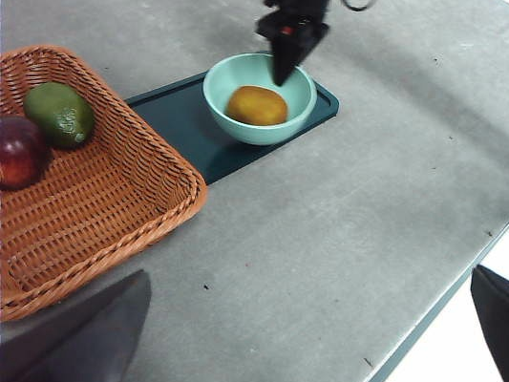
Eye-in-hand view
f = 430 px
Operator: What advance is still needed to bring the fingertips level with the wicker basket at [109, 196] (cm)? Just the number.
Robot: 29.4
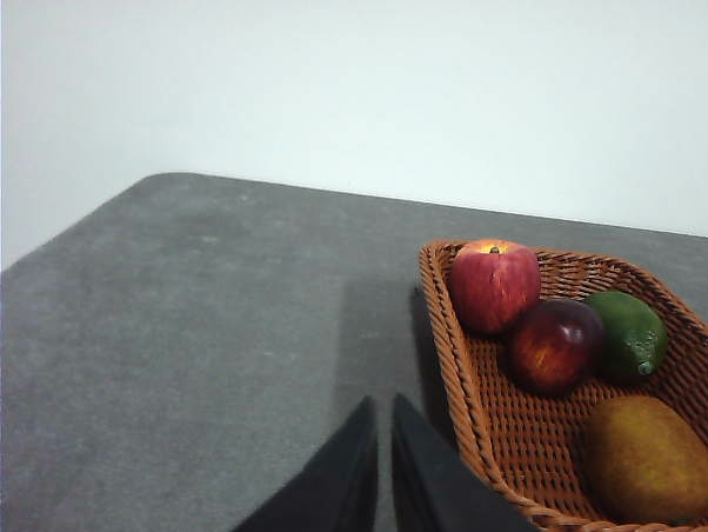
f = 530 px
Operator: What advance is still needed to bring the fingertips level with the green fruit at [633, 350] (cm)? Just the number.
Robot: 21.3
